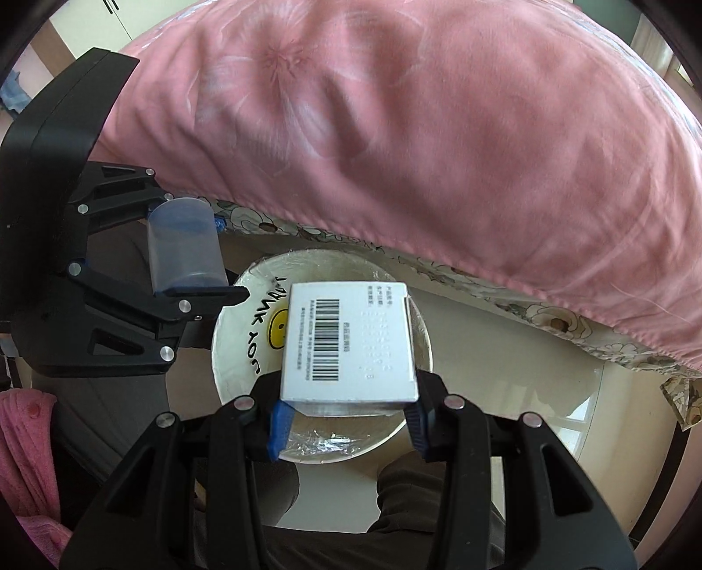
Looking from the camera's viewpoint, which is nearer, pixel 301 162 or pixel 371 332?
pixel 371 332

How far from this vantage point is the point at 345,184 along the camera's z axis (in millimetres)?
154

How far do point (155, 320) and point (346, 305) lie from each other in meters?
0.09

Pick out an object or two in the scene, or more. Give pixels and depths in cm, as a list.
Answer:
- floral sheet (549, 320): 24.1 cm
- white box (351, 342): 8.5 cm
- pale floor (549, 395): 46.6 cm

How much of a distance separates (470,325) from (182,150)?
1.875ft

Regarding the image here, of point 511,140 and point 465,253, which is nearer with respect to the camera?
point 511,140

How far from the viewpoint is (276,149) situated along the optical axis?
13.9 centimetres

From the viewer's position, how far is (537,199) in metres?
0.10

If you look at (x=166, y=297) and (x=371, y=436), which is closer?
(x=166, y=297)

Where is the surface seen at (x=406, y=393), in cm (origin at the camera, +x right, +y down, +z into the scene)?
(1.8, 3.2, 7.6)

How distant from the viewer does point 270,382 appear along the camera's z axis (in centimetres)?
8.8

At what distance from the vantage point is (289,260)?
0.32m

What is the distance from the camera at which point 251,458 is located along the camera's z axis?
0.202ft

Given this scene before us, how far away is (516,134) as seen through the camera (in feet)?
0.29

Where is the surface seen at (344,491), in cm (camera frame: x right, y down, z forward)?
(-0.9, 44.7, 46.4)

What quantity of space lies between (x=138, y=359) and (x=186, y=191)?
0.637 ft

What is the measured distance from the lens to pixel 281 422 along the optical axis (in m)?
0.07

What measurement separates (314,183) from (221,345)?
238mm
